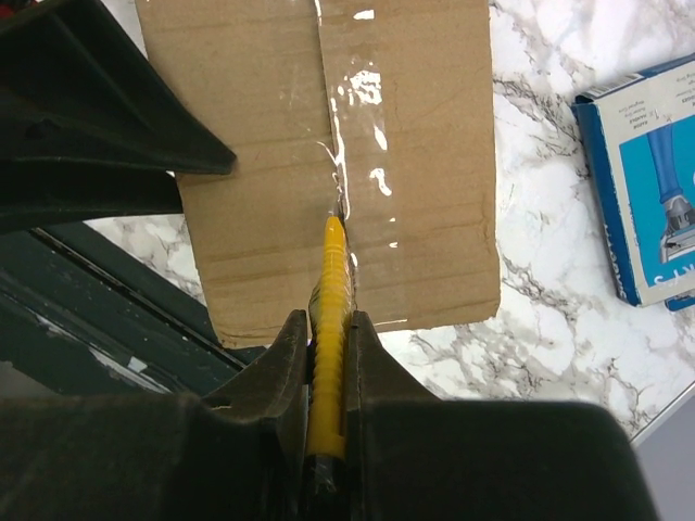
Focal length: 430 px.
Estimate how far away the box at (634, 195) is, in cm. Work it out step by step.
True size ≈ 19.4 cm
Edge pixels: (634, 74), (634, 304)
Size in pixels = 304 - 74 = 230 px
Distance = focal length × true size / size in pixels = 430 × 19.4 / 230 = 36.3 cm
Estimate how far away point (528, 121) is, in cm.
36.2
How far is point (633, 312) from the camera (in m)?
0.414
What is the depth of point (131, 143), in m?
0.152
